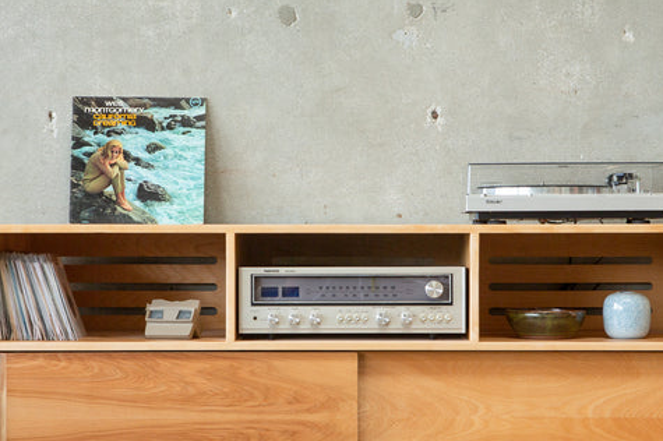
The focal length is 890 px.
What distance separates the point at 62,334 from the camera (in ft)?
7.51

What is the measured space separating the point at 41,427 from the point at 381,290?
0.92m

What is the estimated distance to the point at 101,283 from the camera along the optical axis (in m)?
2.64

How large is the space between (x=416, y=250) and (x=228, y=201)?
0.59m

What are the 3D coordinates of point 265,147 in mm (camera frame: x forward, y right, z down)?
(2694, -197, -219)

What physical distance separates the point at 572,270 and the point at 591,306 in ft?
0.39

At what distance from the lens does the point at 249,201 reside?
2.69 metres

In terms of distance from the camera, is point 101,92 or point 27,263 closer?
point 27,263

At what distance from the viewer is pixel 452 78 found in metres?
2.68

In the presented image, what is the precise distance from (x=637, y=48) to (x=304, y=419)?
1485 mm

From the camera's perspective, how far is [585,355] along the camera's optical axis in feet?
7.27

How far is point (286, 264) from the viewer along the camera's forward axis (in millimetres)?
2600

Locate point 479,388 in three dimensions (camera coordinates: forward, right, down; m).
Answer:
(2.22, 0.38, 0.43)

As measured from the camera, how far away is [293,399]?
2.21m

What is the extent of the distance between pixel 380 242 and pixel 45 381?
1.02m

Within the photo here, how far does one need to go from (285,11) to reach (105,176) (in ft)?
2.39

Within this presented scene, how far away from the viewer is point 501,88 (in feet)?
8.77

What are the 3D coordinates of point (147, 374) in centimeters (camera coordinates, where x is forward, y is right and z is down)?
(222, -46, 39)

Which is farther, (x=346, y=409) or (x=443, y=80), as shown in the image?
(x=443, y=80)

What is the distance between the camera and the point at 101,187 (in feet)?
8.73
